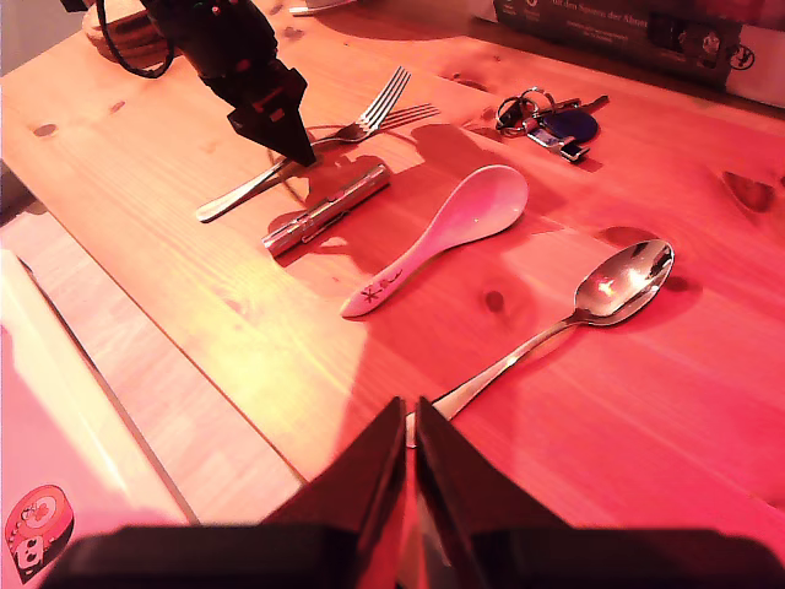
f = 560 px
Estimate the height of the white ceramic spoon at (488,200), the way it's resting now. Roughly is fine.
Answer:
4 cm
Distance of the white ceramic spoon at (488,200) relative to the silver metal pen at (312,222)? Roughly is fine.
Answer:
13 cm
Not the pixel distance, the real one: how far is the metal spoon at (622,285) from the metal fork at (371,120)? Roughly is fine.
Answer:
28 cm
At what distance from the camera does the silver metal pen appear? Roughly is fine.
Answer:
42 cm
